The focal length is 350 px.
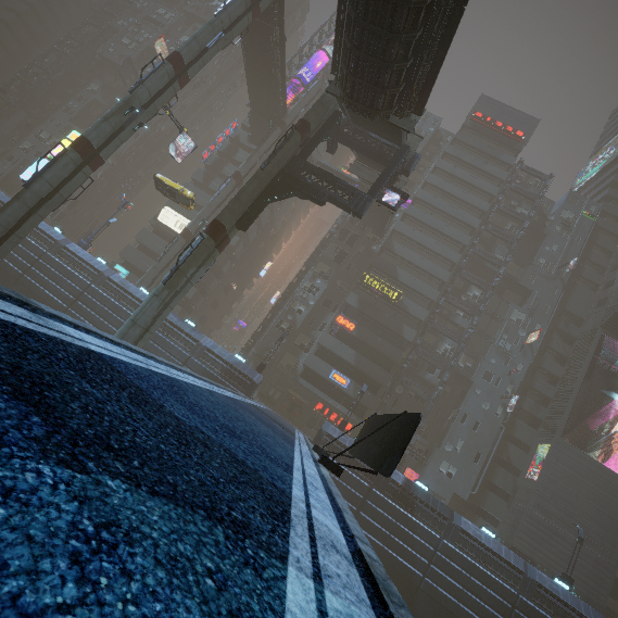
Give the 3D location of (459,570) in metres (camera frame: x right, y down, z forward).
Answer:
(10.77, 18.73, 26.05)

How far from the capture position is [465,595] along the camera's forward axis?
25.6 m

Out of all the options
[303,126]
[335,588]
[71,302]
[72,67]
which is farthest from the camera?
[72,67]

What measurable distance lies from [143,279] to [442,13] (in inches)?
1245

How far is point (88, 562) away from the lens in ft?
3.45

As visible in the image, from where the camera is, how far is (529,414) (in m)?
43.8

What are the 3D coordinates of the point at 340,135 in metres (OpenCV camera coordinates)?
(2.32, -13.04, 25.70)

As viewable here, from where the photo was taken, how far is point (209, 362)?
3039 cm

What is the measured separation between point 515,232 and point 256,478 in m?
55.6

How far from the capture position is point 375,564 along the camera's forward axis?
136 inches

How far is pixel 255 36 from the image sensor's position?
34558 millimetres

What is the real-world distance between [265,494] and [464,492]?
4382 cm

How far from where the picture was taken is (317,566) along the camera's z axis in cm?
239

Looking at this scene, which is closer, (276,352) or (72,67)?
(276,352)

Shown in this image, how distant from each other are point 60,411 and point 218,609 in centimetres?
131

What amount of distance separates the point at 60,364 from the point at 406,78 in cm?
1998

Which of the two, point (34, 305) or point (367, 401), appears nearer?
point (34, 305)

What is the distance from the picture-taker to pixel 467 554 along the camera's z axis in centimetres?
2675

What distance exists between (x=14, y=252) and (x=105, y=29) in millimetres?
50872

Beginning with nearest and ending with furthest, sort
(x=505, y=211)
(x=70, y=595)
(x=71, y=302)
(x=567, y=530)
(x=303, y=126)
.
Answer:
(x=70, y=595) → (x=303, y=126) → (x=71, y=302) → (x=567, y=530) → (x=505, y=211)

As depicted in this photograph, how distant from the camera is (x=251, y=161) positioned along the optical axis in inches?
1557

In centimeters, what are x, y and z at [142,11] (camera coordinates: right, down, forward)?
(-2942, -5263, 5853)

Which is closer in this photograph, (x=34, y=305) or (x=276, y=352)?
(x=34, y=305)
